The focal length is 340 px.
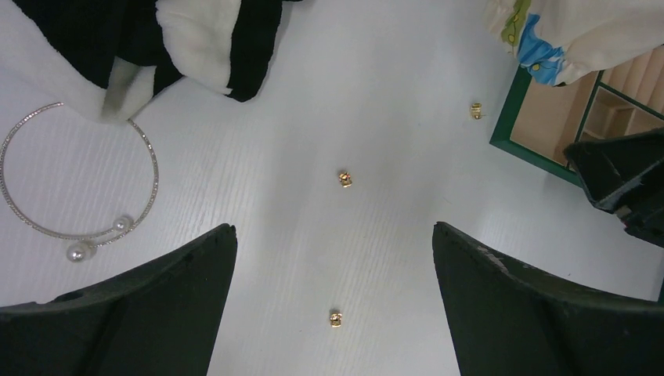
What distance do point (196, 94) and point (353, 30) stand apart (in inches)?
5.58

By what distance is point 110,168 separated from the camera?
0.860ft

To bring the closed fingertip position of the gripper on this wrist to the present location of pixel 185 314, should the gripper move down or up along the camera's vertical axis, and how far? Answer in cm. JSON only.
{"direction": "down", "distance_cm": 1.8}

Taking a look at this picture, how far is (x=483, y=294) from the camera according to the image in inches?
3.82

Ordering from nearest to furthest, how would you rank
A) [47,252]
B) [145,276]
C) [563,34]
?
[145,276] → [563,34] → [47,252]

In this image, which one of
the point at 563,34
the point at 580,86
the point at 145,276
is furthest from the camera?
the point at 580,86

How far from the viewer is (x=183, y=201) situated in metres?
0.272

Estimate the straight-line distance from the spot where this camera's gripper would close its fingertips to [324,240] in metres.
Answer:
0.145

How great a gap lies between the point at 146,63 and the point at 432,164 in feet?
0.804

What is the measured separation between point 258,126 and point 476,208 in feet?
0.688

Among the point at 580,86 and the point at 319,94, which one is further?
the point at 580,86

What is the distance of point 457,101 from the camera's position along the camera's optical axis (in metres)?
0.308

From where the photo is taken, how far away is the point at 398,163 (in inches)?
11.84

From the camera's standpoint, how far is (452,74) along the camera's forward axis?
306 millimetres

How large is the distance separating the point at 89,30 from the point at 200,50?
6.4 cm

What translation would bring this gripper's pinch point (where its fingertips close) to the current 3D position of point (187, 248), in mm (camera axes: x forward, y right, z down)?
(-39, -47, 1)

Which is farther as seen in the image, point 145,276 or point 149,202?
point 149,202

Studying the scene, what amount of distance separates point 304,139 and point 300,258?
4.02 inches

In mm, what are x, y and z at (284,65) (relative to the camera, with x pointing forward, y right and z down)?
(282, -44, -103)

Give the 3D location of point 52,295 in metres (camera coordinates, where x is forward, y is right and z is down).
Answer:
(0.258, -0.220, 0.082)

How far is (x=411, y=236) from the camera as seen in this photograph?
30.5 centimetres

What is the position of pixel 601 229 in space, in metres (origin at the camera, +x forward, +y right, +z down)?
(0.338, 0.267, 0.041)

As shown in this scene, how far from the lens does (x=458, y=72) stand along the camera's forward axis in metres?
0.307

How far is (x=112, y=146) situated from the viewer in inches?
10.31

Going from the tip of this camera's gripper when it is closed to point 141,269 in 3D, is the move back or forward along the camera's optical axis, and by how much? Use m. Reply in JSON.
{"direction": "back", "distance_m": 0.055}

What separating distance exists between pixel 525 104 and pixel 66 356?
0.358m

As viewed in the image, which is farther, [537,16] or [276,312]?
[276,312]
